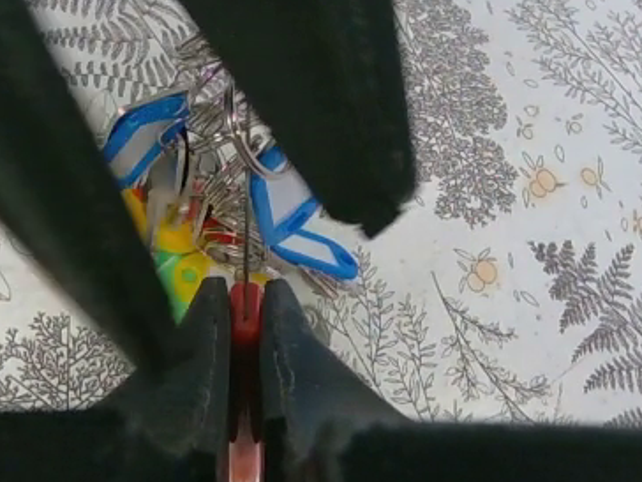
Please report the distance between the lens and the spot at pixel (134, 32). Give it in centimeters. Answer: ~28.9 cm
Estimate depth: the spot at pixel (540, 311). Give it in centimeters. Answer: ~30.4 cm
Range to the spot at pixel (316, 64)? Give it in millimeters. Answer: ~62 mm
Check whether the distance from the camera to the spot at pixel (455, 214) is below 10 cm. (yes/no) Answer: No
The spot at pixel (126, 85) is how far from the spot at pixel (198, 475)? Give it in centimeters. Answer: ~25.9 cm
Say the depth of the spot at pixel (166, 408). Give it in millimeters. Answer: ~80 mm
